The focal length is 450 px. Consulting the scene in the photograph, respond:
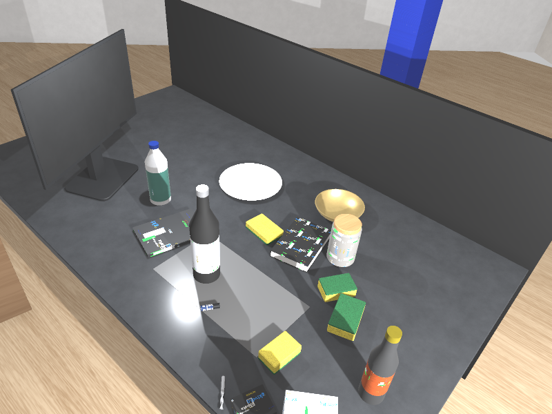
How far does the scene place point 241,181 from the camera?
1610mm

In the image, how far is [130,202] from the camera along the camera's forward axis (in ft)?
4.88

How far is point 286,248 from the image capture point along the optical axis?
1332 mm

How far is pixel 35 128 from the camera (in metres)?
1.21

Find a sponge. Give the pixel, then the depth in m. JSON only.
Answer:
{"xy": [264, 229], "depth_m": 1.390}

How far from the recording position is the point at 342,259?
1.29 m

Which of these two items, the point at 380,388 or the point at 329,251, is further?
the point at 329,251

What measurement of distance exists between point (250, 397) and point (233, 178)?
2.729 feet

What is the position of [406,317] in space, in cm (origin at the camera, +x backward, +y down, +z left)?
(-119.6, 29.2, -34.5)

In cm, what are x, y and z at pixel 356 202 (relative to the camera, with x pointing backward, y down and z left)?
(-151.9, -1.5, -27.1)

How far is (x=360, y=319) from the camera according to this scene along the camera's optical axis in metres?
1.14

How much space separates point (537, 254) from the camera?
1.32 metres

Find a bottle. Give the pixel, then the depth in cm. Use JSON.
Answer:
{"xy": [204, 239], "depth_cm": 113.5}

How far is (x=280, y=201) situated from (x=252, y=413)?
29.65 inches

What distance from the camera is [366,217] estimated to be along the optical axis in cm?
150.3

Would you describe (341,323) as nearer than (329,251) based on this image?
Yes

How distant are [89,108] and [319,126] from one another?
0.79 metres

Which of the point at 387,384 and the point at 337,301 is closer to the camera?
the point at 387,384

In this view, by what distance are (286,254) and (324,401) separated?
1.722 ft
